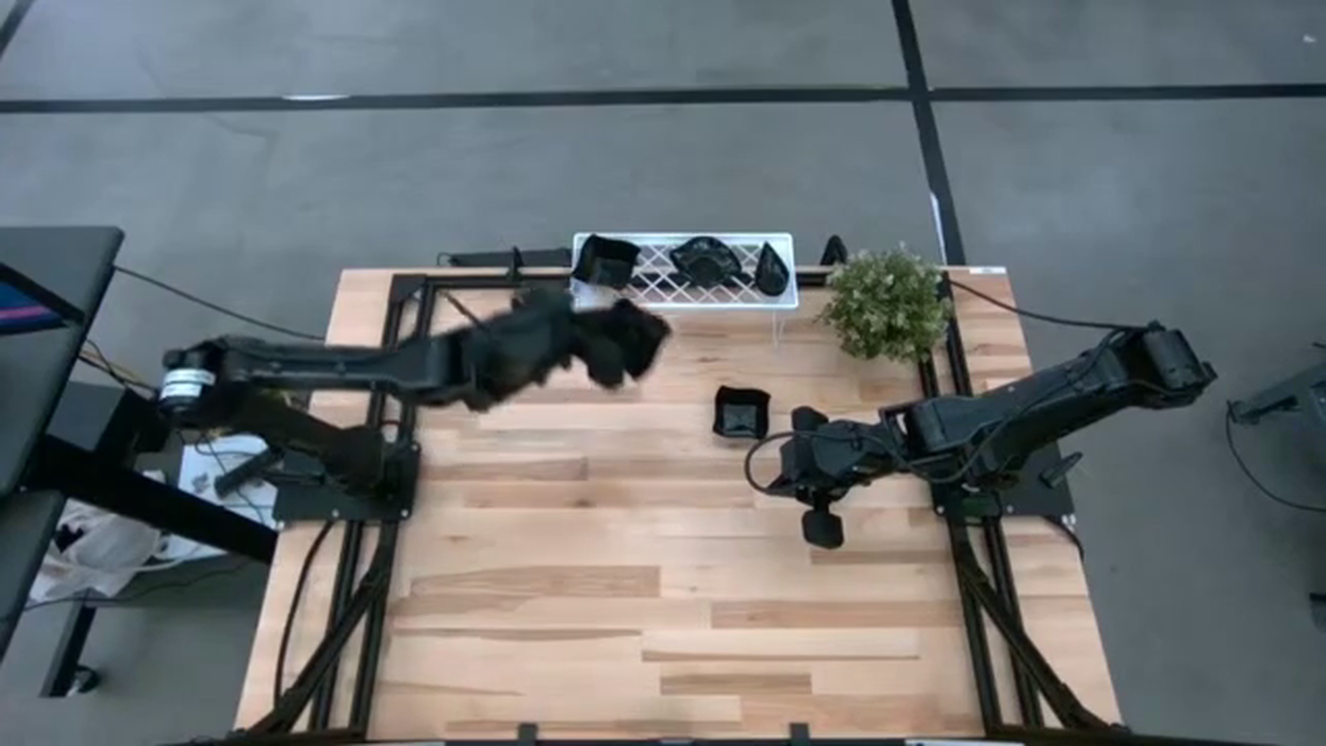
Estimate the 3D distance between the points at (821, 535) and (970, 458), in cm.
26.0
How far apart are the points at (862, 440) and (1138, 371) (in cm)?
31.0
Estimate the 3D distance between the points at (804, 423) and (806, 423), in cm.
0.3
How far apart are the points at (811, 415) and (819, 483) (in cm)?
12.8
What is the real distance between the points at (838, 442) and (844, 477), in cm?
8.9
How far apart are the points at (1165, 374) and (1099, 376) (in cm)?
8.0
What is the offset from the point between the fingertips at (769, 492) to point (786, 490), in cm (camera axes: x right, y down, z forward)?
1.6, -1.0, -3.7
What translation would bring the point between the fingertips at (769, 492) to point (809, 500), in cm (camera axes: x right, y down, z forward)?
4.0, -0.2, -7.2
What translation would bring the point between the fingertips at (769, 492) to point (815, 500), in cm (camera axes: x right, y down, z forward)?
4.5, -0.5, -8.4
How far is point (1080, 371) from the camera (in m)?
0.695
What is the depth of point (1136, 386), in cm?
67.5
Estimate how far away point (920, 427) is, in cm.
75.8
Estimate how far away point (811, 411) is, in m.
0.899
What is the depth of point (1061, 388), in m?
0.700
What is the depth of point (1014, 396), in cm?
72.3
